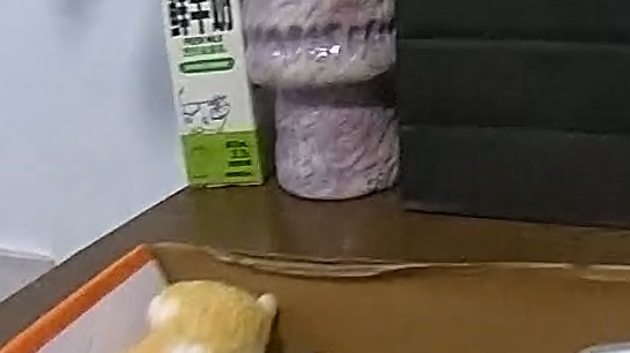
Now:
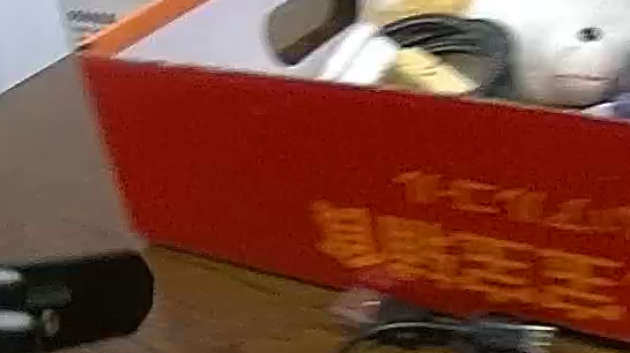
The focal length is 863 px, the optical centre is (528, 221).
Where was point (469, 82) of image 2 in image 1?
out of view
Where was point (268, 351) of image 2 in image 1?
out of view
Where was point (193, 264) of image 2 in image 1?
out of view
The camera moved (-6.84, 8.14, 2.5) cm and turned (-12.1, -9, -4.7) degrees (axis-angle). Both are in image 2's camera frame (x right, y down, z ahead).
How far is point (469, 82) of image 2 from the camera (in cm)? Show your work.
In image 1: out of view, so can't triangulate
Estimated depth ~ 28.7 cm
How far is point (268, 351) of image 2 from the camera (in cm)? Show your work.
In image 1: out of view, so can't triangulate
Estimated depth ~ 23.4 cm
